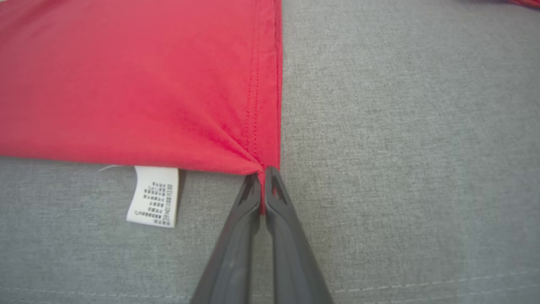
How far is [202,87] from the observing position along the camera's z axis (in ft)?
0.456

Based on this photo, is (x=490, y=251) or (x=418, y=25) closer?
(x=490, y=251)

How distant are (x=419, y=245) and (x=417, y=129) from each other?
0.069 metres

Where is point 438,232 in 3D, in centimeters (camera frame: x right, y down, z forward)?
(9.4, 3.6, 11.1)

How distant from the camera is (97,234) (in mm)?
117

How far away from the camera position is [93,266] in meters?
0.112

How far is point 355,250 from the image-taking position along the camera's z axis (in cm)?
10.9

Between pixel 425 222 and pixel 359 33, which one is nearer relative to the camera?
pixel 425 222

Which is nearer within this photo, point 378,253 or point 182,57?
point 378,253

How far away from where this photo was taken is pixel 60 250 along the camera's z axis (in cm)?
11.4

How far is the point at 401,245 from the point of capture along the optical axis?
0.110m

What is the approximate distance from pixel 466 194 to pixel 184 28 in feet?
0.733

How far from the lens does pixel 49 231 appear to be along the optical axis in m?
0.118

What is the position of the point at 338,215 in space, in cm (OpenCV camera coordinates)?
(3.9, 2.7, 11.5)

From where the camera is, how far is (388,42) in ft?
0.478

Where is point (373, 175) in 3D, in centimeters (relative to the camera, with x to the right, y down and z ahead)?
(6.3, 0.4, 12.2)

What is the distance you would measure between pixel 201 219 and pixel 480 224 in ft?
0.511

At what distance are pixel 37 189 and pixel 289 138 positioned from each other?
16.3cm

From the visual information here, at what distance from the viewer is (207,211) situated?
4.45 inches

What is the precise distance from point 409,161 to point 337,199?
52 mm

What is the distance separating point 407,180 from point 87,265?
191 mm
